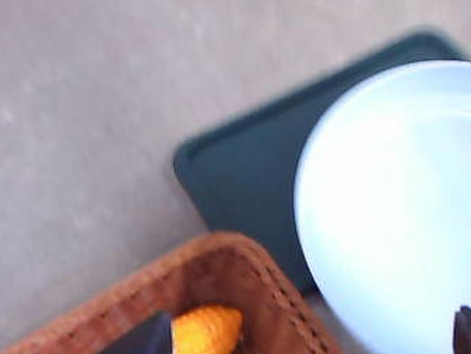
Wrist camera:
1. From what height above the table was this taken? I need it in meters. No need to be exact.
The camera is at 0.43 metres.
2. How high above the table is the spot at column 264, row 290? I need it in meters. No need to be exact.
Its height is 0.06 metres.
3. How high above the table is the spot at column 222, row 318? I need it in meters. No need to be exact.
It's 0.05 metres up.
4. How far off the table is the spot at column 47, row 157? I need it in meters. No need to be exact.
It's 0.00 metres up.
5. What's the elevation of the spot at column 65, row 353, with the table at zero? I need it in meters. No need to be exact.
Its height is 0.05 metres.
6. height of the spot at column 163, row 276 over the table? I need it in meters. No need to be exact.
It's 0.06 metres up.
